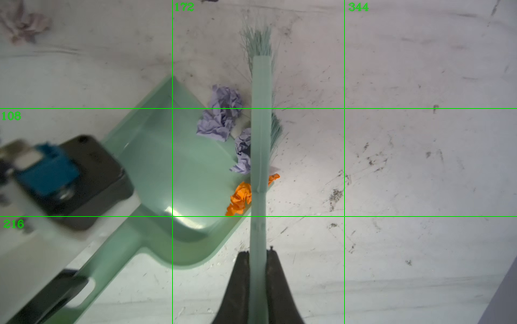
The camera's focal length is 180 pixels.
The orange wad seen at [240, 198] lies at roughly 19 centimeters from the camera.
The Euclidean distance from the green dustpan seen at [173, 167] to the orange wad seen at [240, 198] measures 8 centimeters.
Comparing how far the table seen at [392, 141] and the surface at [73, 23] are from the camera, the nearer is the surface at [73, 23].
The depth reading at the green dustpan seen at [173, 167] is 19 centimeters.
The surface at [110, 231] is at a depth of 11 centimeters.
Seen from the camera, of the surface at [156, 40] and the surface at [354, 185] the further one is the surface at [354, 185].
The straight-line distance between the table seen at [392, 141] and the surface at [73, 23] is 35 centimeters.
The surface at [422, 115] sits 23 centimeters from the camera.
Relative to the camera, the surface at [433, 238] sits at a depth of 26 centimeters.
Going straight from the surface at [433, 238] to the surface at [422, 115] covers 17 centimeters.
